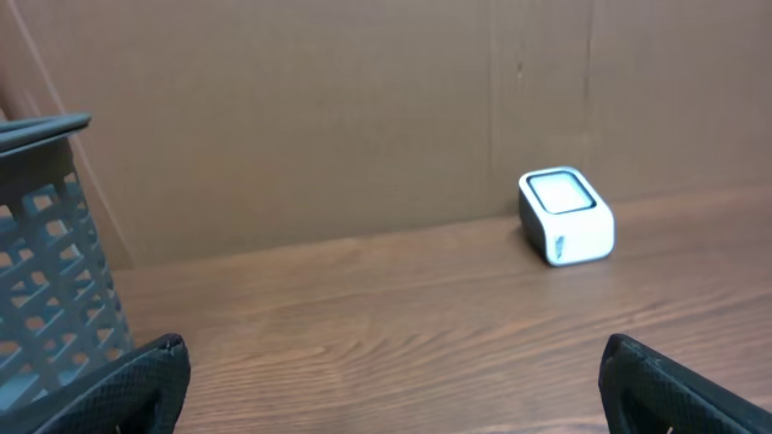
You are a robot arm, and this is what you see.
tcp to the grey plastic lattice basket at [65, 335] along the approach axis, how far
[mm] 141 mm
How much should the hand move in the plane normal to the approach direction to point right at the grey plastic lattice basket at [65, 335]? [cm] 23.1 cm left; 12.6 cm down
